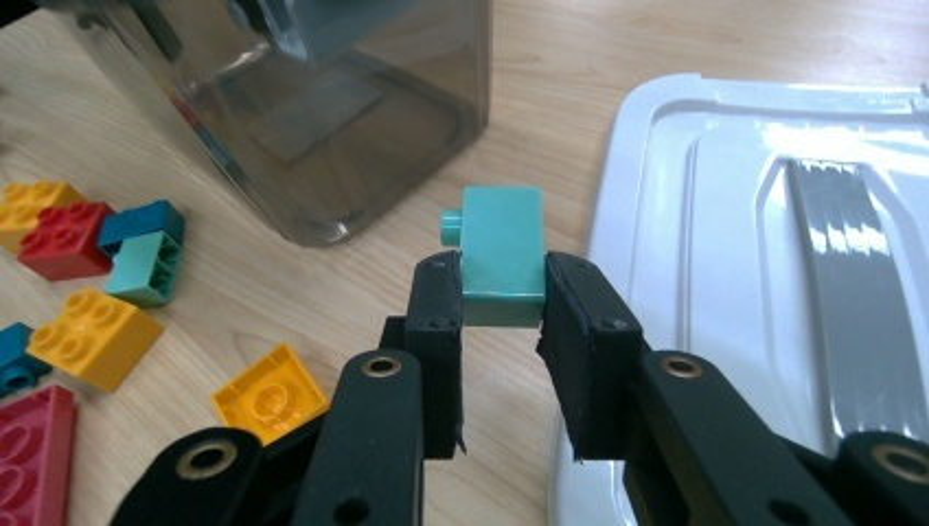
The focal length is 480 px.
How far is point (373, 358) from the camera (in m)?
0.073
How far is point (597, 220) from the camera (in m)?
0.196
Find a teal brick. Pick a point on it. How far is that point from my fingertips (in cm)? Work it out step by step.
Where the fingertips would meet: pixel (500, 299), depth ≈ 11.2 cm
Teal brick: pixel (494, 226), depth ≈ 11.4 cm
Ahead = object depth - fingertip depth = 11.4 - 11.2 = 0.2 cm
Right of the fingertips ≈ -0.1 cm
Down from the fingertips ≈ -1.7 cm
Total distance = √(ahead² + right² + down²) = √(0.2² + (-0.1)² + (-1.7)²) = 1.7 cm
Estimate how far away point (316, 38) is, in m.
0.114
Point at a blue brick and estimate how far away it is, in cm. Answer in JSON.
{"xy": [152, 218], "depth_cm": 22.4}
